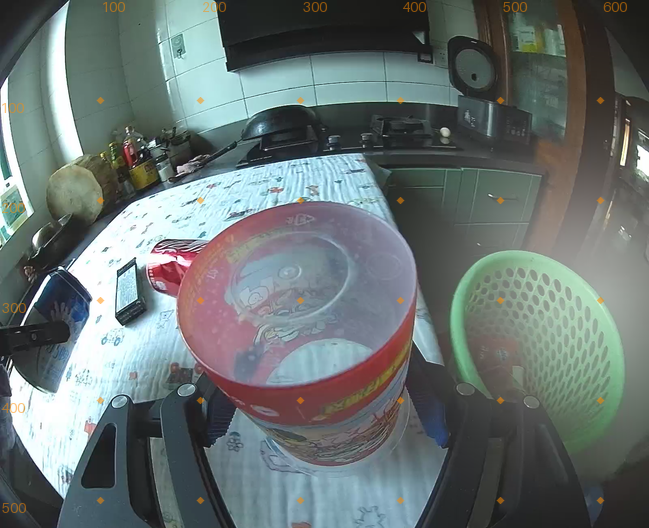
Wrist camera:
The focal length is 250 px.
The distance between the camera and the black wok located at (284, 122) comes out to 75.4 centimetres.
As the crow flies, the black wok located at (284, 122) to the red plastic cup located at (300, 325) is 90.9 centimetres.
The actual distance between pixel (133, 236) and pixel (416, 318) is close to 56.5 centimetres.
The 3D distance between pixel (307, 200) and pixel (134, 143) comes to 86.6 centimetres.
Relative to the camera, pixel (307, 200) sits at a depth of 40.1 centimetres.
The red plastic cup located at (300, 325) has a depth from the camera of 4.4 centimetres.
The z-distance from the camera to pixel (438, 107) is 90.5 centimetres.
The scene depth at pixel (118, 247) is 41.1 centimetres.
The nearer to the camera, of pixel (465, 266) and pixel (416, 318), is pixel (416, 318).
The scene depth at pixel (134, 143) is 66.9 centimetres.
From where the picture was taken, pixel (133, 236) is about 43.1 centimetres away.
